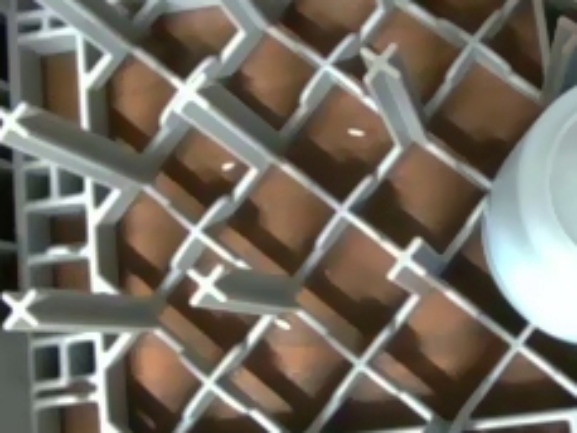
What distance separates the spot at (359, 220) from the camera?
0.288m
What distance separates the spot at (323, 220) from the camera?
0.307m
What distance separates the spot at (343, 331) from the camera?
0.295m
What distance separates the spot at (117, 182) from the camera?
0.299m
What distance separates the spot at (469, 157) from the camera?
0.295m
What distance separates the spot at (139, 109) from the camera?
0.334m
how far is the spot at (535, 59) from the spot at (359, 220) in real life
0.087m
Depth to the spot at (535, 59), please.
0.288m
